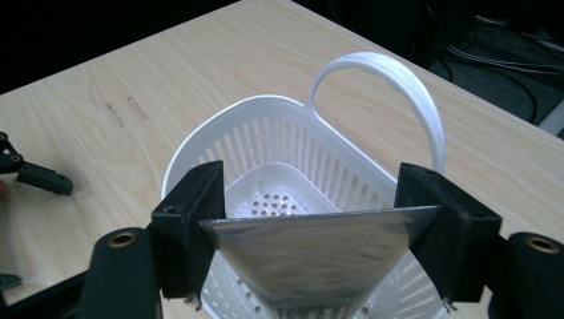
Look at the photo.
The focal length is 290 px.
**Tell me how far into the scene the flat metal blade @ (319, 255) sits, measured from the camera. No need to be exact.**
7cm

**the depth at the point at (169, 227)? No need to be exact.**
7cm

**How much distance separates the camera from the open white basket @ (266, 142)? No need to be exact.**
23cm

